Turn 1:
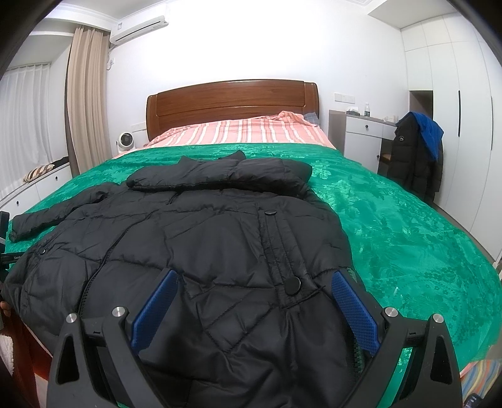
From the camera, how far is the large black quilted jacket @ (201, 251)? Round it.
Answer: The camera is separated from the large black quilted jacket @ (201, 251) by 19 cm.
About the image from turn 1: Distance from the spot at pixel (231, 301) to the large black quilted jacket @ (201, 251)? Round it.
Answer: The estimated distance from the spot at pixel (231, 301) to the large black quilted jacket @ (201, 251) is 6 cm.
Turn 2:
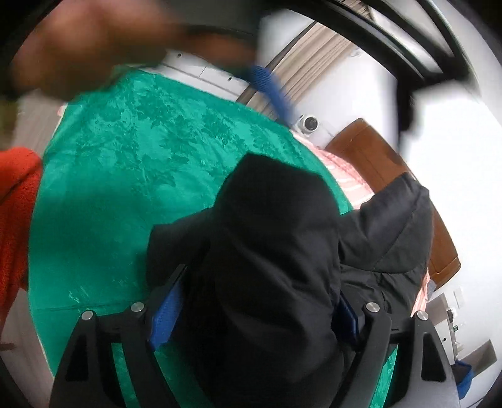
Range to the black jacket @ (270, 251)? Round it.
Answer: Measured from the camera, the black jacket @ (270, 251) is 8 cm away.
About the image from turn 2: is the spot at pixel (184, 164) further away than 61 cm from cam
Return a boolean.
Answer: False
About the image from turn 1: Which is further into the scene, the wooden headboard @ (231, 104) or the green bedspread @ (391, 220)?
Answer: Comparing the green bedspread @ (391, 220) and the wooden headboard @ (231, 104), the more distant object is the wooden headboard.
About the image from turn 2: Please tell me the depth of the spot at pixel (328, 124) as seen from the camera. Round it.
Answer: The depth of the spot at pixel (328, 124) is 191 cm.
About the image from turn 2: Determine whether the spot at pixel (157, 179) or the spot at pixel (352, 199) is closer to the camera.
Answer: Comparing the spot at pixel (157, 179) and the spot at pixel (352, 199), the smaller distance from the camera belongs to the spot at pixel (157, 179).
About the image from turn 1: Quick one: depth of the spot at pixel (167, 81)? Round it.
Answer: Relative to the camera, the spot at pixel (167, 81) sits at a depth of 164 cm.
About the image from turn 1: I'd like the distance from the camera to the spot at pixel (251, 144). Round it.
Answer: Along the camera's viewing axis, the spot at pixel (251, 144) is 109 cm out.
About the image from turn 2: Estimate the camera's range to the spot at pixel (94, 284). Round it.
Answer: The spot at pixel (94, 284) has a depth from the camera of 10 cm.
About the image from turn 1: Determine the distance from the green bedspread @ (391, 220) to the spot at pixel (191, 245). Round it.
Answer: As the crow flies, the green bedspread @ (391, 220) to the spot at pixel (191, 245) is 36 cm.
